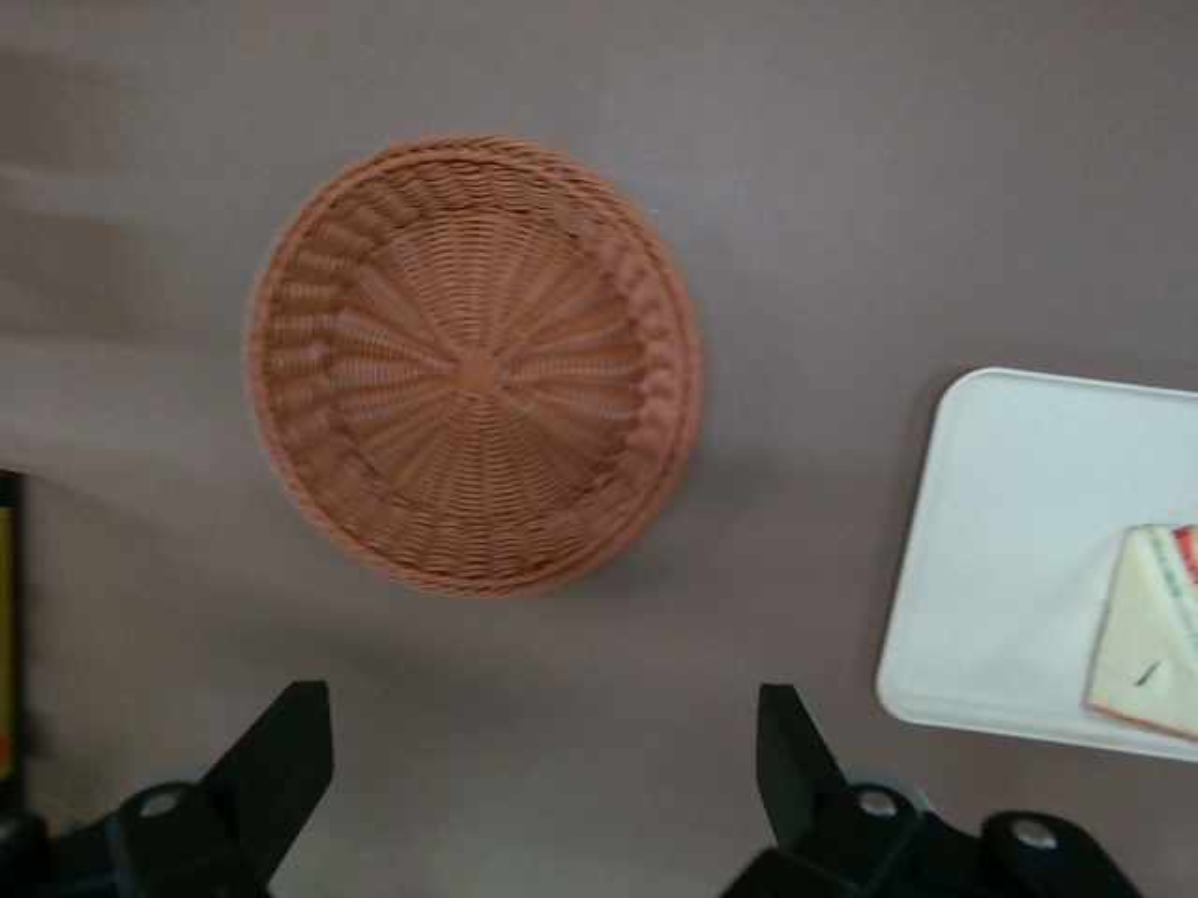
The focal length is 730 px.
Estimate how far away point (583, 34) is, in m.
0.461
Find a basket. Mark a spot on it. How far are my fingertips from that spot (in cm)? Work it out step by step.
Where the fingertips would meet: at (550, 691), depth ≈ 16.3 cm
Basket: at (476, 369), depth ≈ 49.7 cm
Ahead = object depth − fingertip depth = 49.7 − 16.3 = 33.4 cm
Right of the fingertips ≈ -7.5 cm
Down from the fingertips ≈ -11.4 cm
Total distance = √(ahead² + right² + down²) = √(33.4² + (-7.5)² + (-11.4)²) = 36.1 cm
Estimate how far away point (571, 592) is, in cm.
54.3
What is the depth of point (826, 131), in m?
0.465
